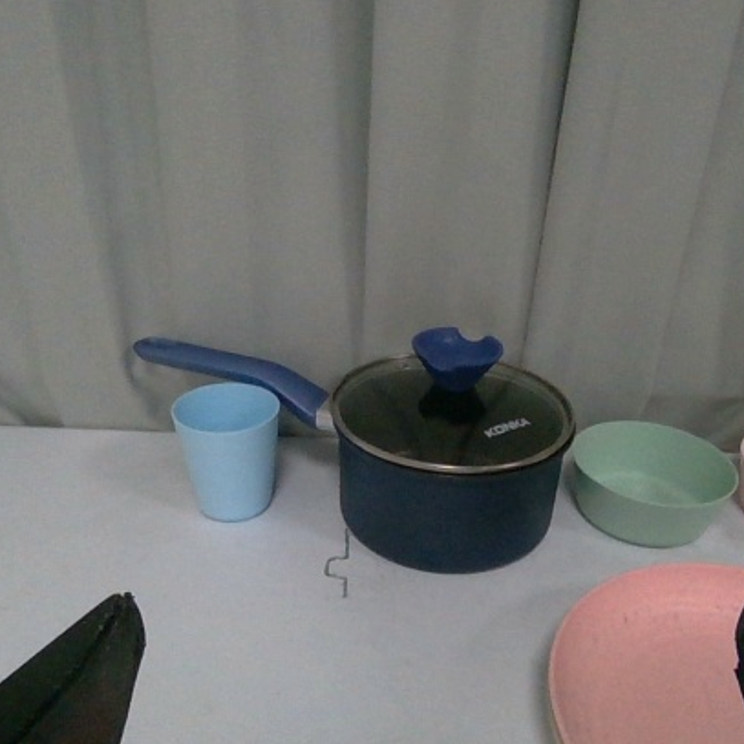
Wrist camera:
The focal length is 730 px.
Quick one: fingertip distance to the pink plate seen at 657,739?
339 millimeters

